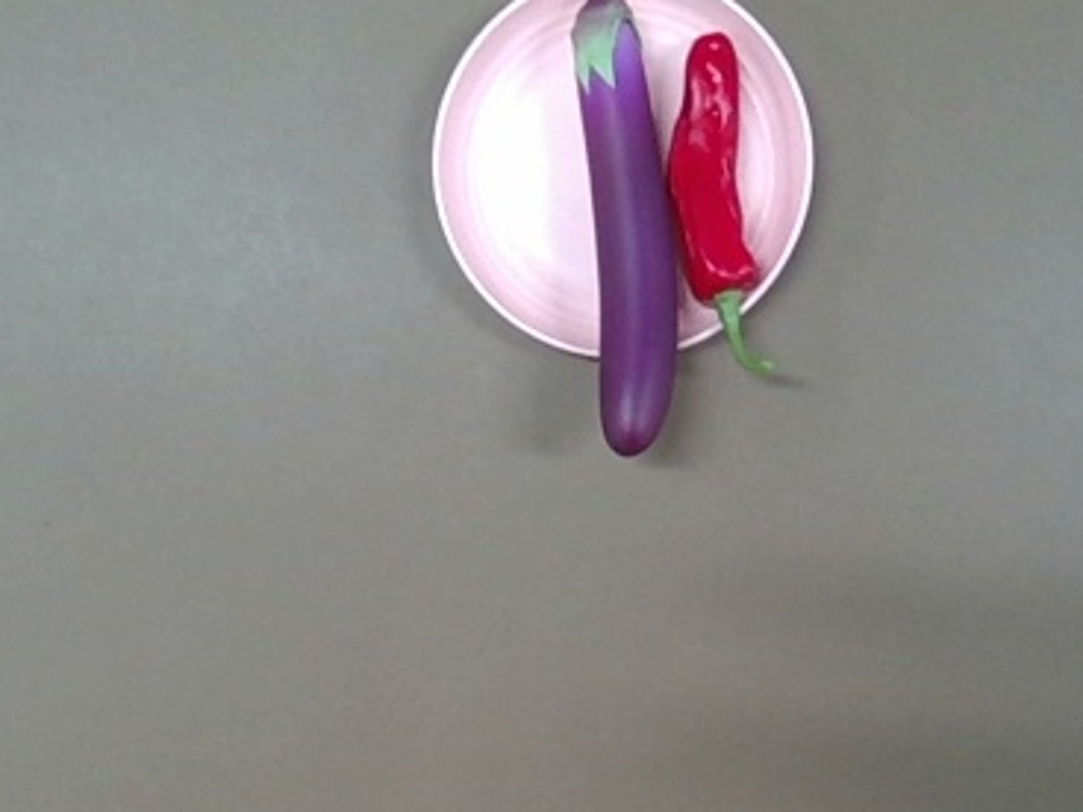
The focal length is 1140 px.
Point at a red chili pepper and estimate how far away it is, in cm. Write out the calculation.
Position in the image: (704, 157)
Edge pixels: (694, 41), (727, 336)
Size in the image = √((727 − 694)² + (336 − 41)²) = 297 px
Physical size ≈ 14.9 cm
Depth = focal length × physical size ÷ size in the image = 1140 × 14.9 ÷ 297 = 57.2 cm
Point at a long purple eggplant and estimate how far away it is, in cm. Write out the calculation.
Position in the image: (637, 275)
Edge pixels: (593, 204), (667, 199)
Size in the image = √((667 − 593)² + (204 − 199)²) = 74 px
Physical size ≈ 3.7 cm
Depth = focal length × physical size ÷ size in the image = 1140 × 3.7 ÷ 74 = 57.0 cm
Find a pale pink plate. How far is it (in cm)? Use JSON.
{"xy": [507, 139], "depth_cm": 61.2}
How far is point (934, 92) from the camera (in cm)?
61.2
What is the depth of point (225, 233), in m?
0.629
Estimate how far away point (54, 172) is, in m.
0.625
